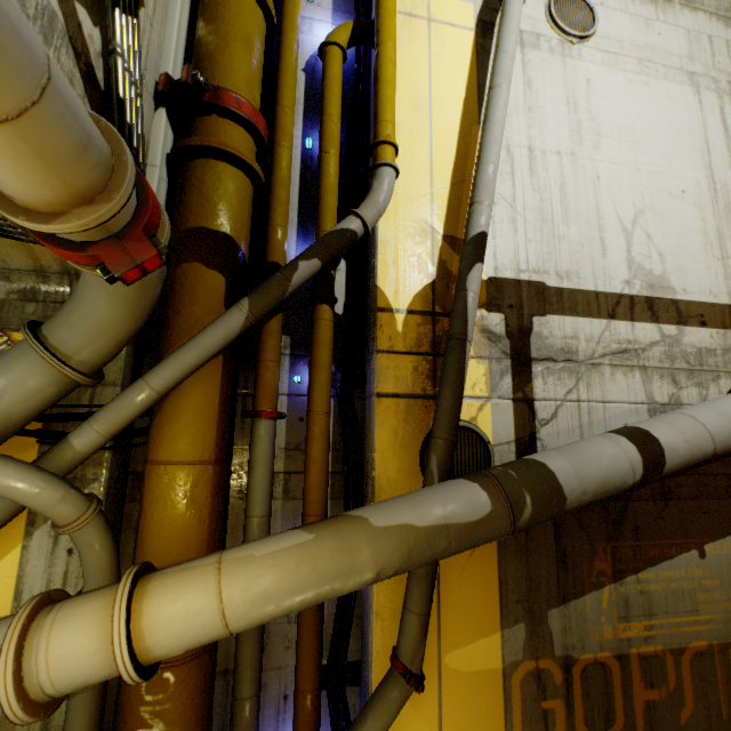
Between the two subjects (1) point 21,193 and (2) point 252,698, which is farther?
(2) point 252,698

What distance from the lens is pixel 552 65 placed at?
512 centimetres

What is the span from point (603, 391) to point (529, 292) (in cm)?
147

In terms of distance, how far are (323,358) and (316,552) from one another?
196 cm

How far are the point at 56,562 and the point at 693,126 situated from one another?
31.0 feet

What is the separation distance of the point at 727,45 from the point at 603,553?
8.19 metres

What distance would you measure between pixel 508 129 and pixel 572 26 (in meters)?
2.15

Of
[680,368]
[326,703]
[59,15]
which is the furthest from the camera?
[680,368]

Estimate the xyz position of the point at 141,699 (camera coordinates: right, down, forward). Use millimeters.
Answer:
(-1729, 2574, 2816)

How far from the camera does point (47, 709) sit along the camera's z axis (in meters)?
2.06

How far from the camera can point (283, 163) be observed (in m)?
4.12

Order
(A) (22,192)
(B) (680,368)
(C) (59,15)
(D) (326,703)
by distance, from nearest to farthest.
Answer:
(A) (22,192), (C) (59,15), (D) (326,703), (B) (680,368)

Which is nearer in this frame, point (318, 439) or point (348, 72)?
point (318, 439)

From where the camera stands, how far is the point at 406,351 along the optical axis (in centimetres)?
398

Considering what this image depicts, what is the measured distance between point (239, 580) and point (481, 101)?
5860 mm

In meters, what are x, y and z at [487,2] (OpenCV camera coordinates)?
(1.69, -5.04, 5.08)

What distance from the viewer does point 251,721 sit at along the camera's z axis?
3186mm

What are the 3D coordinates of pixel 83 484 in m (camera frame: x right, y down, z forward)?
(-2.46, 1.04, 3.20)

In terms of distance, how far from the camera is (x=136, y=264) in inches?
77.0

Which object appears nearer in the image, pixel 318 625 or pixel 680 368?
pixel 318 625

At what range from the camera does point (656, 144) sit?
524 centimetres

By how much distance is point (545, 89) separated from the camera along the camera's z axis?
5.02 m

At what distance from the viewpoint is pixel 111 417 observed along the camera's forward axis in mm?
2965
